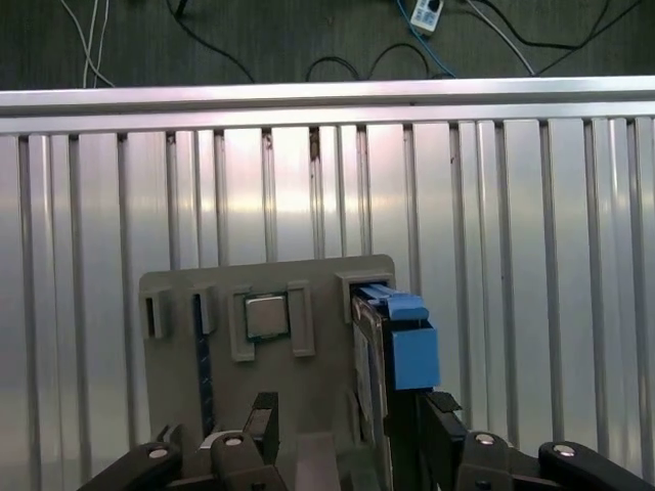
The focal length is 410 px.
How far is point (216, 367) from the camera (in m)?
0.327
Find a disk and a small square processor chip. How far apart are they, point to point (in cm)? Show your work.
Disk: at (370, 348), depth ≈ 21.2 cm
Small square processor chip: at (266, 315), depth ≈ 32.0 cm
Offset in the image plane ≈ 7.0 cm
Depth offset = 32.0 − 21.2 = 10.8 cm
Straight-line distance = √(offset in the image plane² + depth offset²) = √(7.0² + 10.8²) = 12.9 cm
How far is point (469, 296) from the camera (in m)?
0.347
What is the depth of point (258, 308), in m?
0.319
